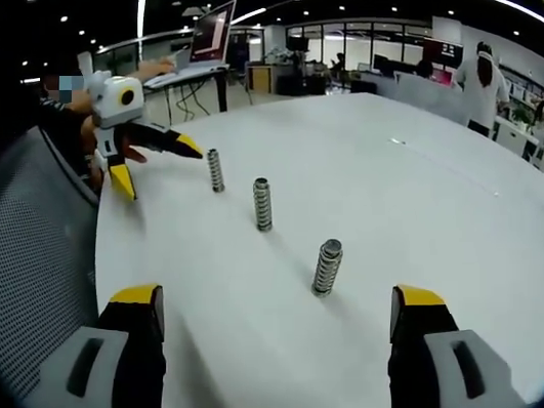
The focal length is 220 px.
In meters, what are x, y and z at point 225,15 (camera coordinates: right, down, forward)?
(-0.153, -0.631, 0.515)

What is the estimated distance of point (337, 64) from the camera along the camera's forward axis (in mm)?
4342

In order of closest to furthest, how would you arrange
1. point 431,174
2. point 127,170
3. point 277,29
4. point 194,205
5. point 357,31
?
point 127,170, point 194,205, point 431,174, point 357,31, point 277,29

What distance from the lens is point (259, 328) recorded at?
14.4 cm

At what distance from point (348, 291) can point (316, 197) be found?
137 mm

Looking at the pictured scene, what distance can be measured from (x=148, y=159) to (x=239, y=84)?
510.5 cm

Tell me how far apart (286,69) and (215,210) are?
4666 millimetres

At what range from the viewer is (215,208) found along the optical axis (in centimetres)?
26.3

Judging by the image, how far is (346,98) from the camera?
32.78 inches

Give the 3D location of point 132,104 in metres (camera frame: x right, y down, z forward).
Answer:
(-0.169, -0.120, 0.204)

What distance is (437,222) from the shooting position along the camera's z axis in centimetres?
21.8

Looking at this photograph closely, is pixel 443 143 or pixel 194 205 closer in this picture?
pixel 194 205

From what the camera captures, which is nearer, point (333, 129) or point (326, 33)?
point (333, 129)

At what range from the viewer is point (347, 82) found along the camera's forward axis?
13.435 feet

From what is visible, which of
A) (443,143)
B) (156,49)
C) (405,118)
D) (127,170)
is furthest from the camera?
(156,49)

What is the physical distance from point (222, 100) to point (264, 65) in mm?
4141

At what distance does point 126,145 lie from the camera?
259 mm

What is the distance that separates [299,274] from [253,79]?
16.427 feet

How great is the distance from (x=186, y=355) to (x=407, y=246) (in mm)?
228

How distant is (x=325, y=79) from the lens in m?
4.07

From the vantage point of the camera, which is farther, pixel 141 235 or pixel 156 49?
pixel 156 49

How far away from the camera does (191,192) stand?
296 millimetres

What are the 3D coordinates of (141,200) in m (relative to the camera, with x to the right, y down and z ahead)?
(-0.195, -0.004, 0.285)
